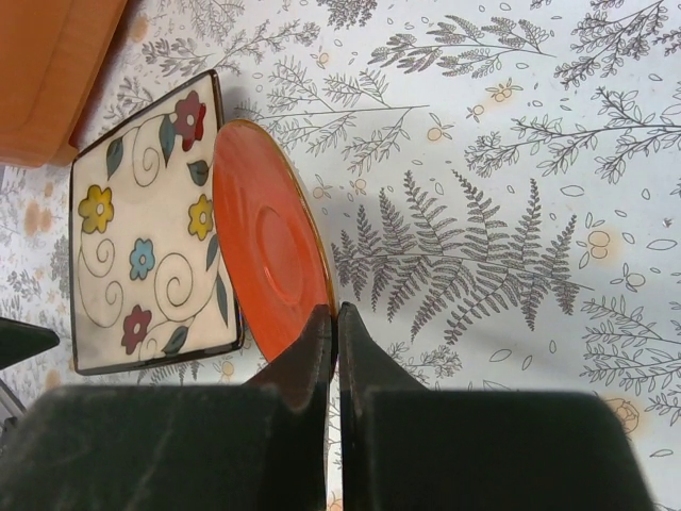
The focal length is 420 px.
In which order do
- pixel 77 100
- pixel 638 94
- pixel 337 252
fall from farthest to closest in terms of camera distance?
pixel 77 100
pixel 337 252
pixel 638 94

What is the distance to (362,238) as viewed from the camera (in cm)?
27.1

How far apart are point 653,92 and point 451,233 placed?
0.372ft

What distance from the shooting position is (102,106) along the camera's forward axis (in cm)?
45.7

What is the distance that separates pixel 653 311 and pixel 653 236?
34 millimetres

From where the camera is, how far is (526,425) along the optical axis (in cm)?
3.2

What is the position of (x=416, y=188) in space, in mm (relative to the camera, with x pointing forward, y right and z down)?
(253, 46, -43)

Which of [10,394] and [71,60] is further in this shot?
[10,394]

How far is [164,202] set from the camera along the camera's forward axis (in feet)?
1.114

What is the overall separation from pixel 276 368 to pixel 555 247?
17.6cm

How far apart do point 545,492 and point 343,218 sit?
255 millimetres

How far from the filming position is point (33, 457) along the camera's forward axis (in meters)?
0.031

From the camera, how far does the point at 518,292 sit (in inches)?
8.60

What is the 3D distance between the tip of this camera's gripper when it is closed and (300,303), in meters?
0.031

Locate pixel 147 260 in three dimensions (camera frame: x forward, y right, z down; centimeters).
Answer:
(34.5, -16.1, 0.0)

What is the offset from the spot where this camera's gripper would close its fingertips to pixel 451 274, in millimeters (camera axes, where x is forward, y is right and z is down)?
(89, 64, -11)

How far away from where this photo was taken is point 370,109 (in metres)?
0.273

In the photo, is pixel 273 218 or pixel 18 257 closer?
pixel 273 218

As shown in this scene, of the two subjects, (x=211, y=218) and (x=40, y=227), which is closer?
(x=211, y=218)

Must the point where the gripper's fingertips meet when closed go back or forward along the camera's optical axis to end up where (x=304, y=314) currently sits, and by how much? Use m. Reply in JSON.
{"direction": "forward", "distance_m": 0.025}

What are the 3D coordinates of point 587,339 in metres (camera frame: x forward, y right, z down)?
(0.201, 0.120, 0.038)

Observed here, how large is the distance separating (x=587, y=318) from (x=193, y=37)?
0.387 metres

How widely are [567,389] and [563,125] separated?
0.435ft

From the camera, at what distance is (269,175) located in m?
0.160

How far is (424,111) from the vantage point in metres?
0.253

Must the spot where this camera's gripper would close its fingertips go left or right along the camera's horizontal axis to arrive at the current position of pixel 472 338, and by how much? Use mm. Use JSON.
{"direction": "right", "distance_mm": 74}

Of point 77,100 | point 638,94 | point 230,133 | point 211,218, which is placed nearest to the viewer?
point 230,133
